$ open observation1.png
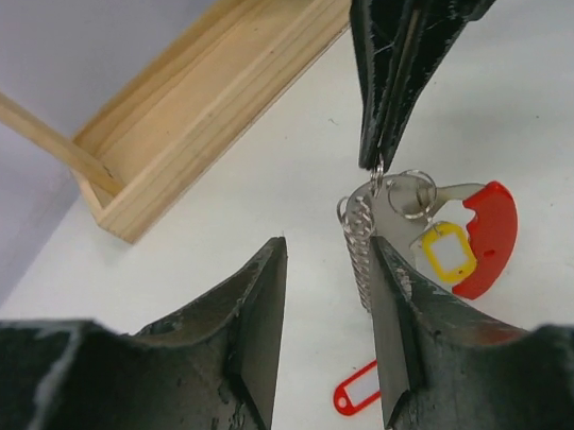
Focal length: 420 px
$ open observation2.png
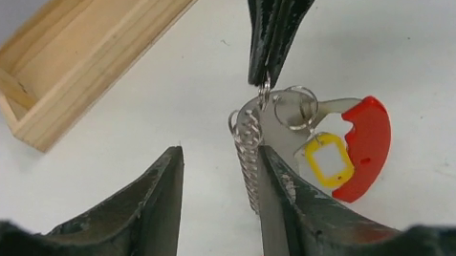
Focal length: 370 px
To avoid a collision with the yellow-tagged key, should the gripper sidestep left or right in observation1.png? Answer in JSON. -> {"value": "left"}
